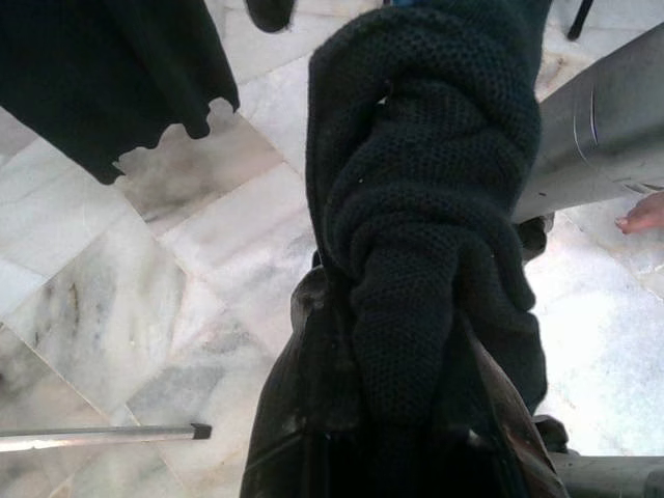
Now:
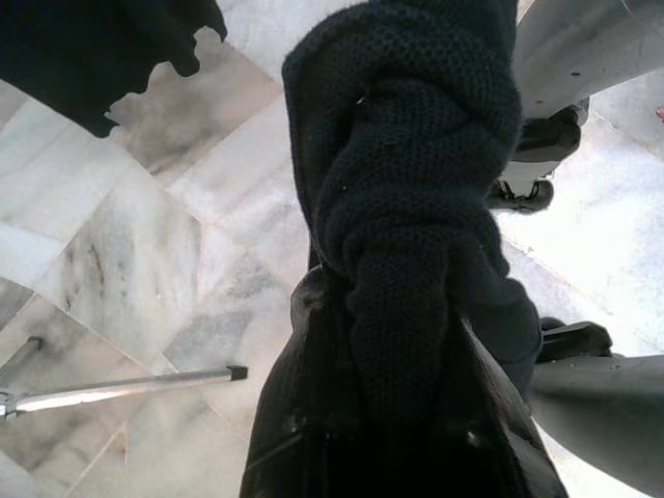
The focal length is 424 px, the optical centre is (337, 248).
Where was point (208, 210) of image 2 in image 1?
[195, 262]
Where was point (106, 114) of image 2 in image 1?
[114, 163]
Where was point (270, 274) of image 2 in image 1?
[247, 333]
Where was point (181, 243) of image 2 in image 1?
[163, 292]
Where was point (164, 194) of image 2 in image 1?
[155, 242]
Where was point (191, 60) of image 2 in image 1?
[202, 125]
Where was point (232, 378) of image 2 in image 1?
[195, 436]
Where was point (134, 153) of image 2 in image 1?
[132, 200]
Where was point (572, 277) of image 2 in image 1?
hidden
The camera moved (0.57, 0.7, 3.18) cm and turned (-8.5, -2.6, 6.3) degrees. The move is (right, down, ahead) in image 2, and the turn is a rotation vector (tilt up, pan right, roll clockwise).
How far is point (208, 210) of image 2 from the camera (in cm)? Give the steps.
In image 1: (195, 262)
Lens distortion: small
Without the rotation = (195, 262) rotated by (8.5, 2.6, -6.3) degrees = (215, 214)
Shift in x = 215 − 208 = 7 px, too small to triangulate
Depth ≈ 85.4 cm
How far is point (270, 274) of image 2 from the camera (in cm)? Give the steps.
In image 1: (247, 333)
Lens distortion: small
Without the rotation = (247, 333) rotated by (8.5, 2.6, -6.3) degrees = (275, 277)
Shift in x = 275 − 270 = 5 px, too small to triangulate
Depth ≈ 81.4 cm
